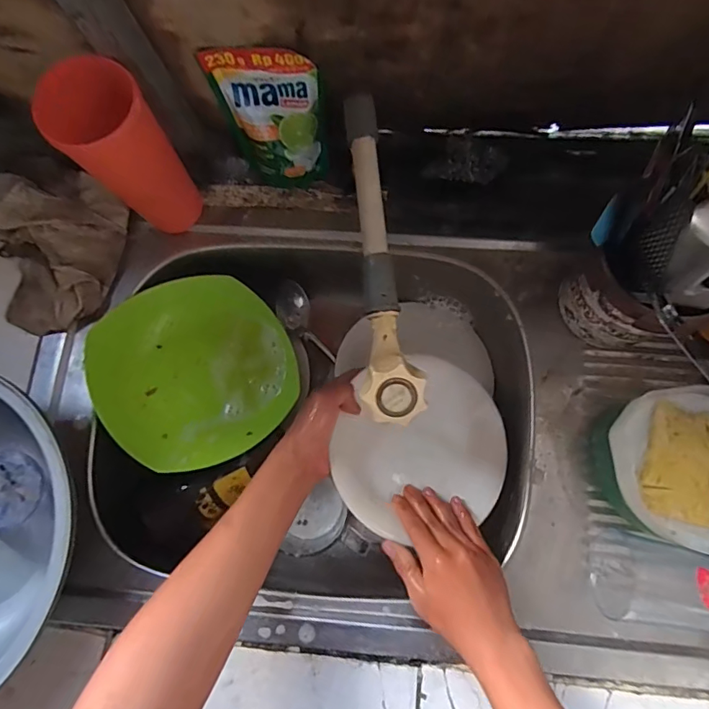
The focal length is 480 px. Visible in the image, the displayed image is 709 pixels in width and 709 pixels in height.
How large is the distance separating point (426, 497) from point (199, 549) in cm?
22.6

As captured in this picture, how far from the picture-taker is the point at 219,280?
22.96 inches

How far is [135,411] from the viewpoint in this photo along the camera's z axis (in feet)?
1.753

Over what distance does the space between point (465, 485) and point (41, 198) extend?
56.7 centimetres

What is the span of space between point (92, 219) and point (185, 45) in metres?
0.218

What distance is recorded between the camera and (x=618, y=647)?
0.445 meters

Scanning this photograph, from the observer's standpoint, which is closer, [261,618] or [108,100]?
[108,100]

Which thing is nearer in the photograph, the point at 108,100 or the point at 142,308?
the point at 108,100

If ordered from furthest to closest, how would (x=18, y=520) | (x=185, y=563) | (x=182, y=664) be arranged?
(x=18, y=520)
(x=185, y=563)
(x=182, y=664)

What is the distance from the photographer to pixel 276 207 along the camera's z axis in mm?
574

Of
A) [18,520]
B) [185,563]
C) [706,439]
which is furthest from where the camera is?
[18,520]

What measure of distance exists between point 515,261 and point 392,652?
426mm

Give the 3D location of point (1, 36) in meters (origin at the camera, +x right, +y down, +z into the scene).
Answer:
(-0.327, -0.295, 0.446)

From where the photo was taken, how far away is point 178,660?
1.074 ft

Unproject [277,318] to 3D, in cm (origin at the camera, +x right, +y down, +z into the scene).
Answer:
(-9.5, -4.4, 59.1)

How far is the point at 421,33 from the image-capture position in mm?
410

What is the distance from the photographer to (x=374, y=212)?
1.401 ft

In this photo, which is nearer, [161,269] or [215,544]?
[215,544]

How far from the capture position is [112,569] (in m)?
0.515

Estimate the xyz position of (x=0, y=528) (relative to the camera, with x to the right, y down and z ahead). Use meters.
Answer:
(-0.350, 0.172, 0.475)

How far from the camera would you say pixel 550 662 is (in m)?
0.447

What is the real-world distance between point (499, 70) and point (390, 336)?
284 millimetres

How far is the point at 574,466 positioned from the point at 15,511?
56.8 centimetres
